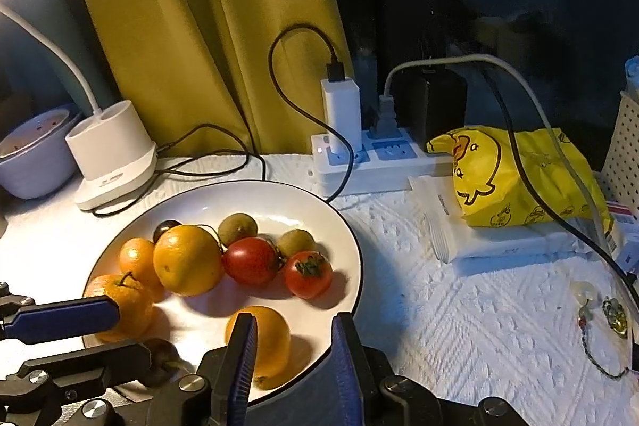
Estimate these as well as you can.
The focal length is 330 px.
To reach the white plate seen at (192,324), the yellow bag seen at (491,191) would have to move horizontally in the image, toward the left.
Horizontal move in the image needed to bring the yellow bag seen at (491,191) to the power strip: left.
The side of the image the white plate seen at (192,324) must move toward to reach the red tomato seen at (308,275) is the right.
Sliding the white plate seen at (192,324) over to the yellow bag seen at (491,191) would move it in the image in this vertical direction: up.
